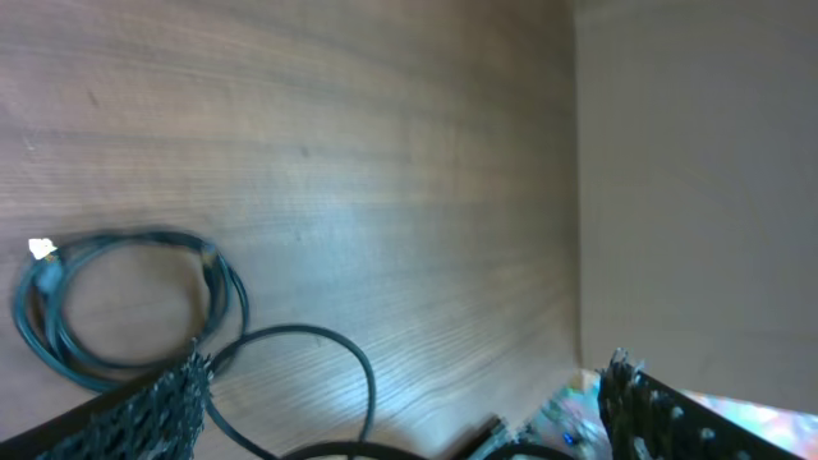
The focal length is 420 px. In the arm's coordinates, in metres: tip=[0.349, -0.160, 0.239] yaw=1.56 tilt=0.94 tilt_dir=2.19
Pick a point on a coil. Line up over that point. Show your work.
Coil: pixel (115, 300)
Going straight down, the gripper lands at: (116, 290)
Gap right in the picture ≈ 0.000 m
Gap up in the picture ≈ -0.007 m
Picture right, in the arm's axes = (cos(yaw), sin(yaw)) = (cos(1.56), sin(1.56)) = (0.011, 1.000)
Picture up, in the arm's axes = (-sin(yaw), cos(yaw)) = (-1.000, 0.011)
Move = gap right × picture right + gap up × picture up = 0.000 × (0.011, 1.000) + (-0.007) × (-1.000, 0.011) = (0.007, 0.000) m
New position = tip + move = (0.349, -0.160) + (0.007, 0.000) = (0.356, -0.160) m
Distance to move = √(0.007² + 0.000²) = 0.007 m
Lined up already (within 0.02 m)? 0.007 < 0.02, so yes
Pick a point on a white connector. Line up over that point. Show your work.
White connector: pixel (41, 249)
Going straight down, the gripper lands at: (116, 290)
Gap right in the picture ≈ -0.037 m
Gap up in the picture ≈ 0.027 m
Picture right, in the arm's axes = (cos(yaw), sin(yaw)) = (cos(1.56), sin(1.56)) = (0.011, 1.000)
Picture up, in the arm's axes = (-sin(yaw), cos(yaw)) = (-1.000, 0.011)
Move = gap right × picture right + gap up × picture up = -0.037 × (0.011, 1.000) + 0.027 × (-1.000, 0.011) = (-0.027, -0.037) m
New position = tip + move = (0.349, -0.160) + (-0.027, -0.037) = (0.322, -0.197) m
Distance to move = √((-0.027)² + (-0.037)²) = 0.046 m
Lined up already (within 0.02 m)? 0.046 ≥ 0.02, so no
